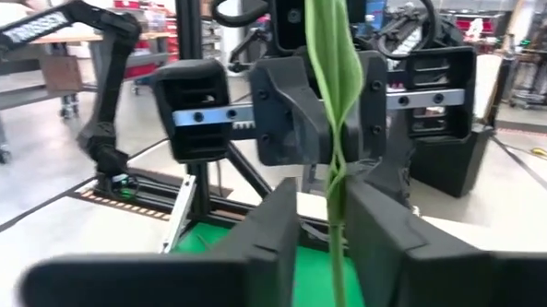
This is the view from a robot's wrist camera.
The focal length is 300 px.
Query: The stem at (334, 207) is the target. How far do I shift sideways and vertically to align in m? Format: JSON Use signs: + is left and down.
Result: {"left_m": -0.007, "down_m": 0.002}
